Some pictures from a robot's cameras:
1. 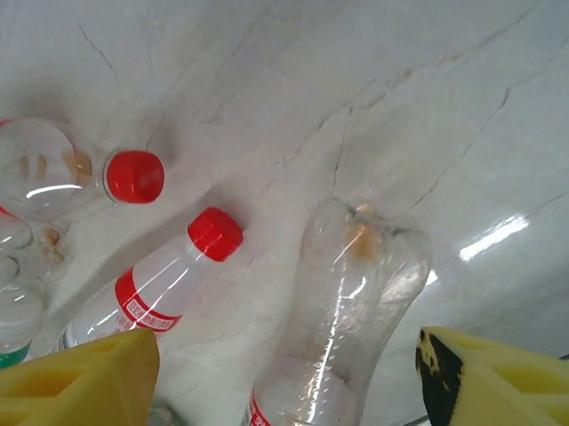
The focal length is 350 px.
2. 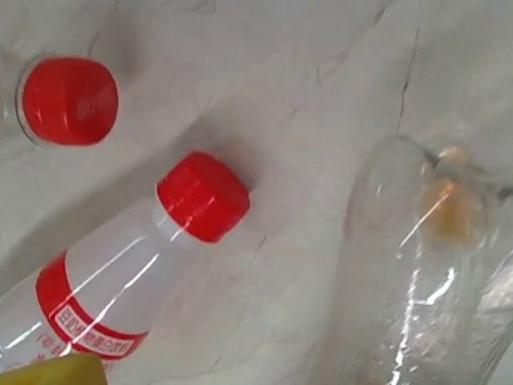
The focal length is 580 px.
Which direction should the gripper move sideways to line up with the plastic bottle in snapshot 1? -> Left.
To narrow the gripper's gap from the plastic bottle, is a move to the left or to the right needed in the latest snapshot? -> Left.
